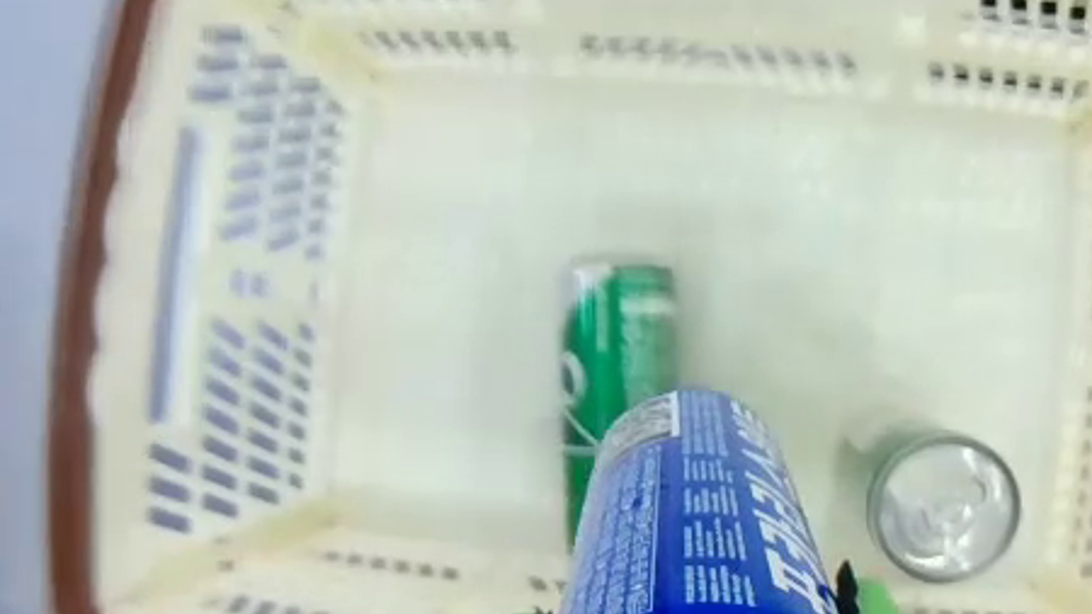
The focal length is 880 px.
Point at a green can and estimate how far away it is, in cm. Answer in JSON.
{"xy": [620, 319], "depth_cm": 36.7}
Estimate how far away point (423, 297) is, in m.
0.426
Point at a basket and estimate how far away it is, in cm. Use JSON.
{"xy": [971, 161], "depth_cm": 40.8}
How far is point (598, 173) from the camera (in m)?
0.421
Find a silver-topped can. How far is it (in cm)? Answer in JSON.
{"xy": [940, 496], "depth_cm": 27.8}
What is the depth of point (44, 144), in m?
1.408
